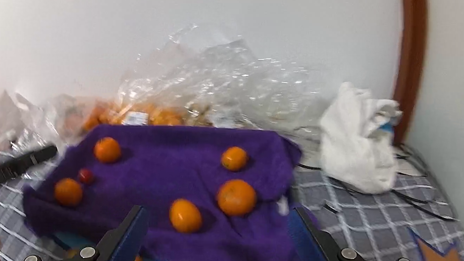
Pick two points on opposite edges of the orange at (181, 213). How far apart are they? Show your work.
Real size ~ 3.8 cm
Edges: (172, 204), (198, 230)
Size in pixels = sqrt((198 - 172)**2 + (230 - 204)**2) = 37 px
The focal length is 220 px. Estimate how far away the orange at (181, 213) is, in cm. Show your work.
Depth = focal length * real size / size in pixels = 220 * 3.8 / 37 = 22.6 cm
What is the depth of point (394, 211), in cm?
22.3
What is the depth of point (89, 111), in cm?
40.2
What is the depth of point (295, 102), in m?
0.40
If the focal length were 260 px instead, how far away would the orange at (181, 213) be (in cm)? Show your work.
Depth = focal length * real size / size in pixels = 260 * 3.8 / 37 = 26.7 cm
